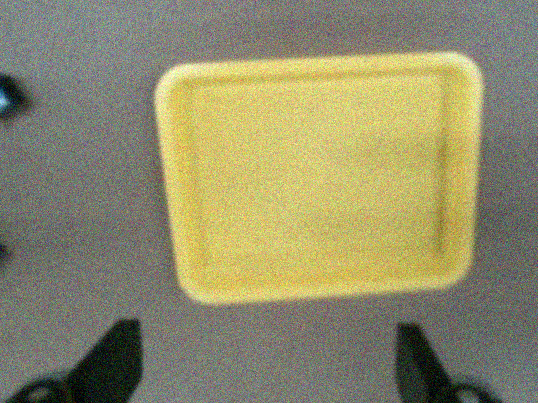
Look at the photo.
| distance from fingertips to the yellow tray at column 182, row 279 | 347 mm |
